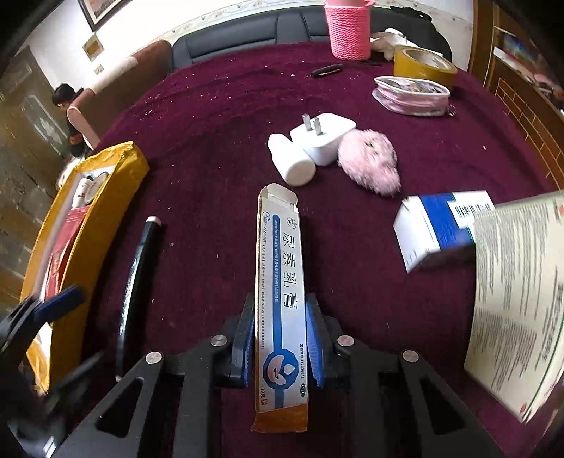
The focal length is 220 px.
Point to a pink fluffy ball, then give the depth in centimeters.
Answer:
(370, 162), 13.4 centimeters

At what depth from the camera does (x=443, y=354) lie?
0.09 meters

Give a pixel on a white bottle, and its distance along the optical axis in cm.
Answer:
(290, 162), 15.0 cm

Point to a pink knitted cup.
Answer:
(346,28)

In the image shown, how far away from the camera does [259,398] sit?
74 millimetres

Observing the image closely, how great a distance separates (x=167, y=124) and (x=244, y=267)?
294mm

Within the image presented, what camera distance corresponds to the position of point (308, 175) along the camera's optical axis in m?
0.16

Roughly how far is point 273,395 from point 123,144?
30.5 cm

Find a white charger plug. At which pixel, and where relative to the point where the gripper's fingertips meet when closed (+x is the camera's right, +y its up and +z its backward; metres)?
[323, 137], offset (0.034, 0.119, -0.023)

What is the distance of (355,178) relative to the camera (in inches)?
5.56

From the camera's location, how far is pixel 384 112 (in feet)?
0.63

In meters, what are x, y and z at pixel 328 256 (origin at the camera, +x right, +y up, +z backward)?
(0.032, -0.009, -0.138)

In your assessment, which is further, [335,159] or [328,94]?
[328,94]

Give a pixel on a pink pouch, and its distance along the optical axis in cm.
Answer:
(410, 94), 16.2 cm

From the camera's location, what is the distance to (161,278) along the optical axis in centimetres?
15.6

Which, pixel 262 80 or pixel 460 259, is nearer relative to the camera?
pixel 460 259

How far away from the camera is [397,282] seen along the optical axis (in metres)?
0.12

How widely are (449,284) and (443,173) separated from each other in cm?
10.3

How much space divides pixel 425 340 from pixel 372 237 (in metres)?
0.08

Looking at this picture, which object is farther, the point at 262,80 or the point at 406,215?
the point at 262,80

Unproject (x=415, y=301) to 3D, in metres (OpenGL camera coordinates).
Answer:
(0.086, -0.036, -0.113)

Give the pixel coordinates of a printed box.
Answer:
[519,292]

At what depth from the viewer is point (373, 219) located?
142 mm
